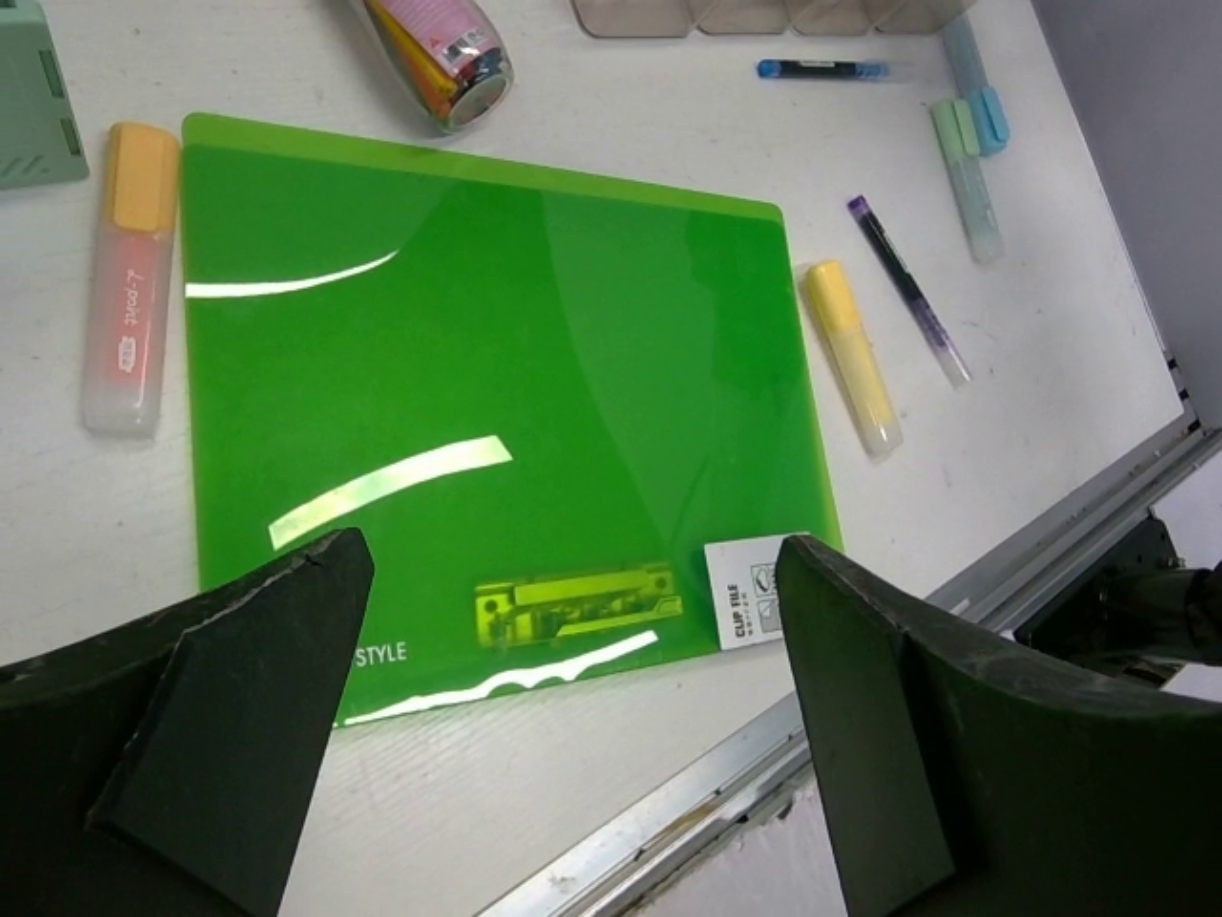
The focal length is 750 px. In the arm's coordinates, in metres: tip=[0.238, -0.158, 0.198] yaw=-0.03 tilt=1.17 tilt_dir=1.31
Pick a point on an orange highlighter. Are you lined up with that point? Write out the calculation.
Orange highlighter: pixel (125, 358)
Spot straight below the gripper: (375, 594)
Offset right in the image ≈ -0.097 m
Offset up in the image ≈ 0.080 m
Image right, in the arm's axes = (cos(yaw), sin(yaw)) = (cos(-0.03), sin(-0.03)) = (1.000, -0.030)
Image up, in the arm's axes = (-sin(yaw), cos(yaw)) = (0.030, 1.000)
Move = offset right × image right + offset up × image up = -0.097 × (1.000, -0.030) + 0.080 × (0.030, 1.000) = (-0.095, 0.083) m
Target = tip + move = (0.238, -0.158) + (-0.095, 0.083) = (0.143, -0.075) m
Distance to move = √((-0.095)² + 0.083²) = 0.126 m
Lined up (within 0.02 m)? 0.126 ≥ 0.02, so no
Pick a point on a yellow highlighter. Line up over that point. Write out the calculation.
Yellow highlighter: pixel (875, 419)
Spot straight below the gripper: (375, 594)
Offset right in the image ≈ 0.277 m
Offset up in the image ≈ 0.110 m
Image right, in the arm's axes = (cos(yaw), sin(yaw)) = (cos(-0.03), sin(-0.03)) = (1.000, -0.030)
Image up, in the arm's axes = (-sin(yaw), cos(yaw)) = (0.030, 1.000)
Move = offset right × image right + offset up × image up = 0.277 × (1.000, -0.030) + 0.110 × (0.030, 1.000) = (0.280, 0.102) m
Target = tip + move = (0.238, -0.158) + (0.280, 0.102) = (0.518, -0.056) m
Distance to move = √(0.280² + 0.102²) = 0.298 m
Already lined up (within 0.02 m)? 0.298 ≥ 0.02, so no
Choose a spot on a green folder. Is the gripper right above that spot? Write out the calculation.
Green folder: pixel (527, 373)
Spot straight below the gripper: (375, 594)
Offset right in the image ≈ 0.061 m
Offset up in the image ≈ 0.104 m
Image right, in the arm's axes = (cos(yaw), sin(yaw)) = (cos(-0.03), sin(-0.03)) = (1.000, -0.030)
Image up, in the arm's axes = (-sin(yaw), cos(yaw)) = (0.030, 1.000)
Move = offset right × image right + offset up × image up = 0.061 × (1.000, -0.030) + 0.104 × (0.030, 1.000) = (0.064, 0.102) m
Target = tip + move = (0.238, -0.158) + (0.064, 0.102) = (0.302, -0.056) m
Distance to move = √(0.064² + 0.102²) = 0.120 m
Lined up (within 0.02 m)? 0.120 ≥ 0.02, so no
